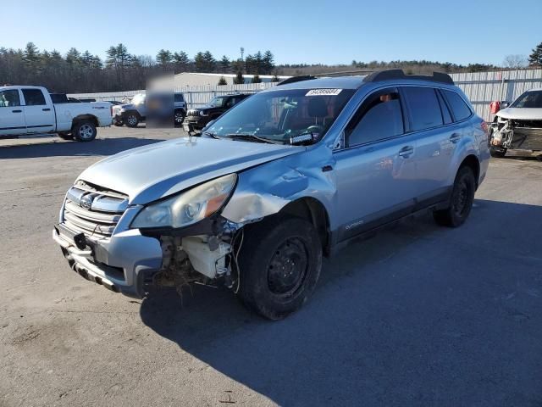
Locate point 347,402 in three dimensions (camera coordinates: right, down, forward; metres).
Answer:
(0.44, 1.15, 2.58)

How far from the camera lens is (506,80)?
19.3 metres

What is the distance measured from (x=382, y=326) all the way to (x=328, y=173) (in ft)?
4.16

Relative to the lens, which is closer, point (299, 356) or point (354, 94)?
point (299, 356)

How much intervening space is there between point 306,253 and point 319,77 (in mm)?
2570

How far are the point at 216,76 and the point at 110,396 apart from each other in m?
52.7

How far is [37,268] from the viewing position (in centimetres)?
455

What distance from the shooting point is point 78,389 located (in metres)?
2.69

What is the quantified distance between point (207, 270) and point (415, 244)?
3.07 metres

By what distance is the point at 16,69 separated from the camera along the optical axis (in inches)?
2608

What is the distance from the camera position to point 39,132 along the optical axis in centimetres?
1612

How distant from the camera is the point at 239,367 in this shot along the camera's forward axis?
291cm

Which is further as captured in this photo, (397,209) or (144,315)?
(397,209)

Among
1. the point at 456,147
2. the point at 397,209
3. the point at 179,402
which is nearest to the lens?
the point at 179,402

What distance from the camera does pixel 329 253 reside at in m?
3.86

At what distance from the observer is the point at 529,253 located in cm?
493

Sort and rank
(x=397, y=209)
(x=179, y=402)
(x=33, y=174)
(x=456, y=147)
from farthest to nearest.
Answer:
1. (x=33, y=174)
2. (x=456, y=147)
3. (x=397, y=209)
4. (x=179, y=402)

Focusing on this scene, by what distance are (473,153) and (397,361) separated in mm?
3798

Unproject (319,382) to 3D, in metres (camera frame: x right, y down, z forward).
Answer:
(0.30, 1.10, 2.74)

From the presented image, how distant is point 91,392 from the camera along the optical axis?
2.67 m

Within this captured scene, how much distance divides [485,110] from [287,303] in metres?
19.8

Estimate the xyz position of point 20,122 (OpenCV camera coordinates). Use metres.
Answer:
(-8.68, -2.81, 15.48)
